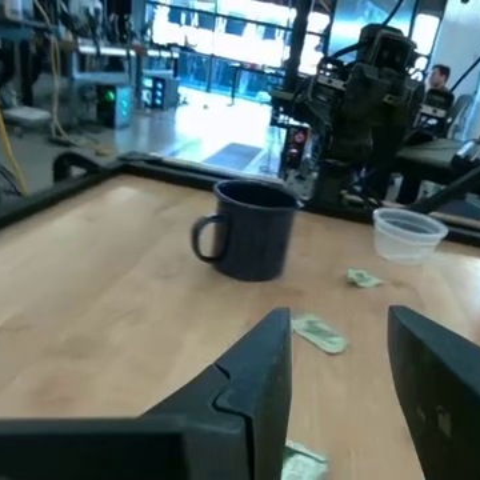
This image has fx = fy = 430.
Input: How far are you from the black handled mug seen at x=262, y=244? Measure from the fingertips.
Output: approximately 37.1 cm
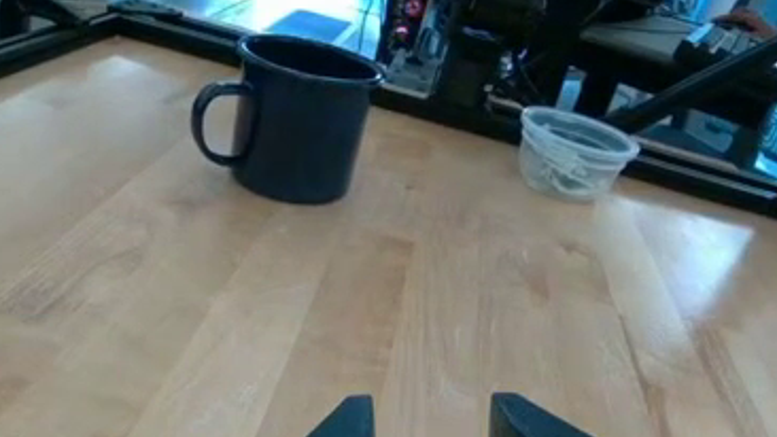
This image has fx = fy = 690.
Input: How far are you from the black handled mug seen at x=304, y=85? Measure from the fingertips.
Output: approximately 35.8 cm
